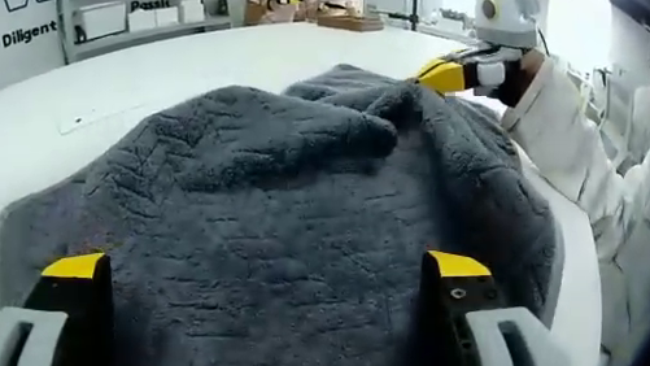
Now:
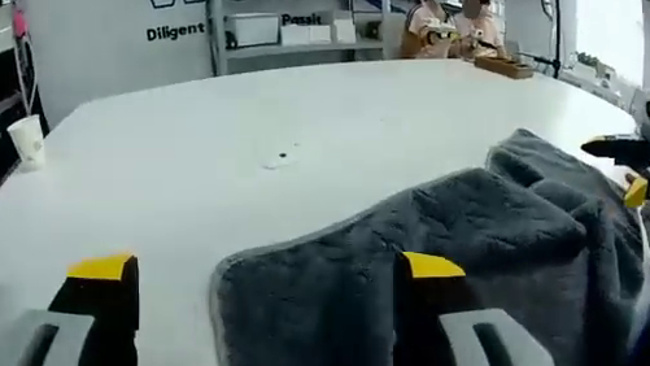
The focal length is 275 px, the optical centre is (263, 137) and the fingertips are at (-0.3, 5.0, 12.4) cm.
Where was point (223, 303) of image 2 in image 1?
out of view
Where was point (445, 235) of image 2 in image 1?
[187, 153]
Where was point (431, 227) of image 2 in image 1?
[170, 146]
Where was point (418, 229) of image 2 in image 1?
[155, 149]
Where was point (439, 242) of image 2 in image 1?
[178, 160]
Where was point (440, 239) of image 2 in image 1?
[180, 158]
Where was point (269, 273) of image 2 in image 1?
[32, 212]
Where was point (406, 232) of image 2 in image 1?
[140, 155]
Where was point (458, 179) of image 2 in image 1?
[207, 97]
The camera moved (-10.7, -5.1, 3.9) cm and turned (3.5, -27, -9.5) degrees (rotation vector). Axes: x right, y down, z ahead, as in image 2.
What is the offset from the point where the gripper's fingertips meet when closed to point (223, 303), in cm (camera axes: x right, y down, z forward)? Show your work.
Same point in image 1: out of view, so can't triangulate
Depth ≈ 15.6 cm
Right of the camera ≈ -2.6 cm
Down from the camera ≈ 11.0 cm
From the fingertips = (right, down, depth) − fingertips = (-2.6, 11.0, 15.6) − (-0.3, 5.0, 12.4) = (-2.3, 6.0, 3.2) cm
Would closing now pinch that exact spot? no
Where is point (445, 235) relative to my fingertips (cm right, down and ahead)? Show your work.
Same point in image 1: (187, 153)
Lens distortion: too large to triangulate
Depth ≈ 17.5 cm
Right of the camera ≈ 14.6 cm
Down from the camera ≈ 7.9 cm
From the fingertips = (right, down, depth) − fingertips = (14.6, 7.9, 17.5) − (-0.3, 5.0, 12.4) = (14.9, 2.9, 5.1) cm
Would closing now pinch that exact spot? no
